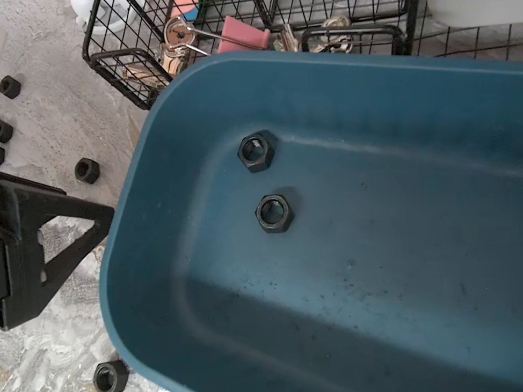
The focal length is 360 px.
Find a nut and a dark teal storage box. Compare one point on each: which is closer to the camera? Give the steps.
Nut: pixel (274, 213), depth ≈ 23.3 cm
Dark teal storage box: pixel (510, 280), depth ≈ 18.4 cm
Depths: 18.4 < 23.3
Closer: dark teal storage box
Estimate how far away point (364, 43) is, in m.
0.231
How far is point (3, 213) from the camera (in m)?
0.169
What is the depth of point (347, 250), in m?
0.216
